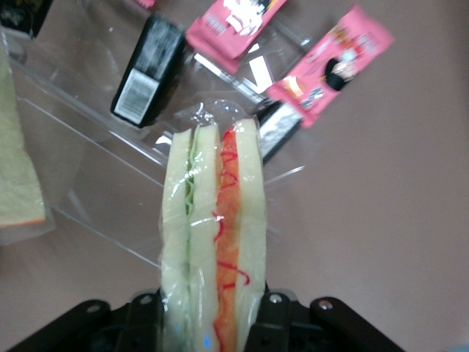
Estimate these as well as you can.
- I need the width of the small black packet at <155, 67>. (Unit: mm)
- 36 millimeters.
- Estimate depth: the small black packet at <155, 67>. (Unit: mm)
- 189 millimeters.
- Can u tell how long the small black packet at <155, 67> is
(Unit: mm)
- 73 millimeters.
